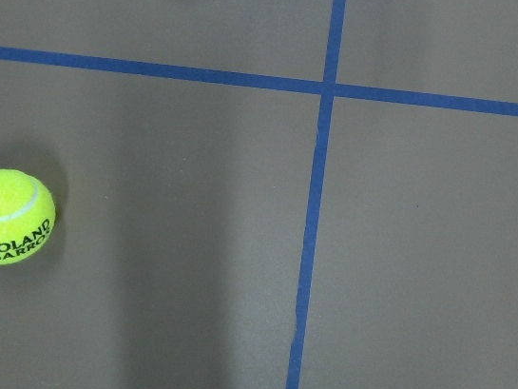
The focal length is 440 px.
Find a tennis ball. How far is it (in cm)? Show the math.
Position in the image: (12, 213)
Opposite edges: (12, 169), (12, 262)
Apparent size = 262 - 169 = 93 px
Actual size ≈ 6.6 cm
Depth = focal length * actual size / apparent size = 440 * 6.6 / 93 = 31.2 cm
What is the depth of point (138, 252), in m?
0.356
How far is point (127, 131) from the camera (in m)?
0.349
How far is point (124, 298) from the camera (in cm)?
35.8
